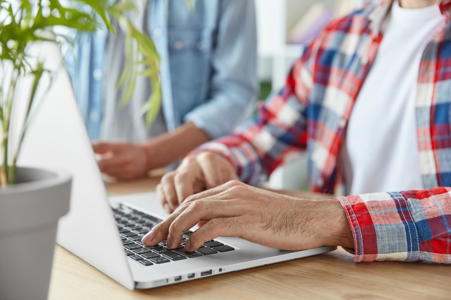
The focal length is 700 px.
farther object (the laptop lid at pixel 79,160 | pixel 293,246) ... Pixel 293,246.
3D dist the laptop keyboard at pixel 159,251 to the plaid shirt cuff at pixel 382,227 ... 252mm.
the plaid shirt cuff at pixel 382,227 z distance from camera ... 798mm.
the laptop keyboard at pixel 159,251 observed depth ... 760mm.
foreground pick, pixel 314,255 vs pixel 400,160 ... Pixel 314,255.
pixel 293,246 to the laptop lid at pixel 79,160 dist ... 262mm.
depth to pixel 424,80 ... 1120mm.
pixel 400,160 → pixel 424,80 length ... 142mm.
